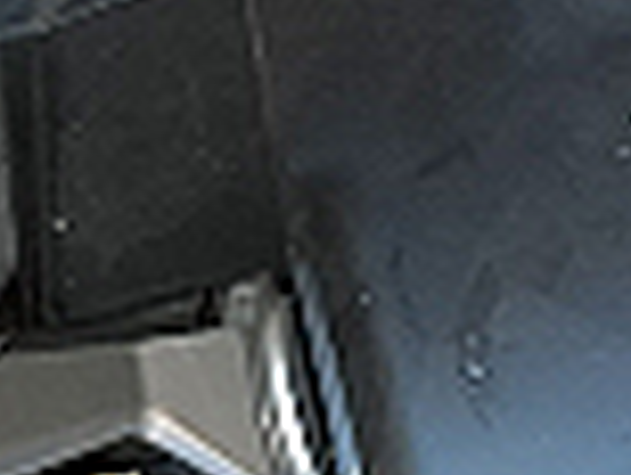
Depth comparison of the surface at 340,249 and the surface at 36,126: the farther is the surface at 36,126.
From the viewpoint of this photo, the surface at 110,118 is 50.9 centimetres away.
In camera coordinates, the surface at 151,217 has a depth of 47.5 centimetres.
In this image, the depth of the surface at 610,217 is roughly 39.0 centimetres.
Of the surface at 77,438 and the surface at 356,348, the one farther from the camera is the surface at 356,348.
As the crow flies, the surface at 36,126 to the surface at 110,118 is 5.9 centimetres.
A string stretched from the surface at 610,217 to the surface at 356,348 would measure 14.4 centimetres.
